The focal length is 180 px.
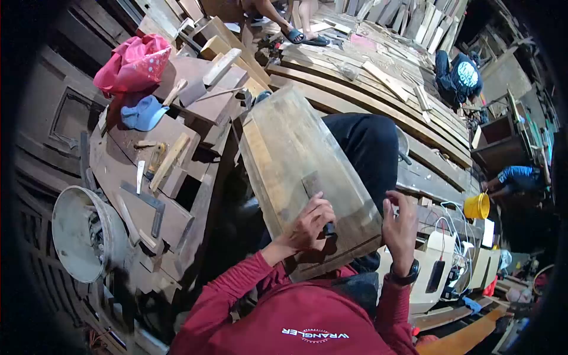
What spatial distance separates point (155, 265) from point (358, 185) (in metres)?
0.803

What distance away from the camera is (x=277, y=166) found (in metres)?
0.509

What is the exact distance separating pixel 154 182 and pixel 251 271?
38.2 centimetres

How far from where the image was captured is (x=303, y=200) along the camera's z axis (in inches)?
17.60

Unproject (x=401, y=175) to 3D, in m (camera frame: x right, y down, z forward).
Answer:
(0.890, 0.009, 1.252)

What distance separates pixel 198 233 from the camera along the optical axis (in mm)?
714

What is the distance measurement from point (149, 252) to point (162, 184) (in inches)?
13.21

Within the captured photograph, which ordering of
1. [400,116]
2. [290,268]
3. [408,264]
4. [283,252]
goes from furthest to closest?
1. [400,116]
2. [290,268]
3. [283,252]
4. [408,264]

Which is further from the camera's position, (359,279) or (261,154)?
(261,154)

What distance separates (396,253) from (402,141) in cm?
115.8

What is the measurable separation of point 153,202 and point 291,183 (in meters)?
0.427

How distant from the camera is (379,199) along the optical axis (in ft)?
1.250

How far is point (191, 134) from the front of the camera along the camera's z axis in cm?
48.9

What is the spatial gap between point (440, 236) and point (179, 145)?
1.076m

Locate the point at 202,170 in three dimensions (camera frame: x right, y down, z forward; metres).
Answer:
(-0.368, -0.016, 0.699)

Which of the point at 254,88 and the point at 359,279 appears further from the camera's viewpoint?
the point at 254,88

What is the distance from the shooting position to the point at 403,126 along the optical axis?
1.258 m

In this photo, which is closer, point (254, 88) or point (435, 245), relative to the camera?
point (435, 245)

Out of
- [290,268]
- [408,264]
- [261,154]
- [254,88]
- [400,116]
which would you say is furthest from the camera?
[400,116]

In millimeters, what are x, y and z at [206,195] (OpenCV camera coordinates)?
(-352, 89, 701)

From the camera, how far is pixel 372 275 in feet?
1.352

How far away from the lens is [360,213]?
15.02 inches

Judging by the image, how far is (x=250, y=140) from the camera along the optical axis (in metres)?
0.584
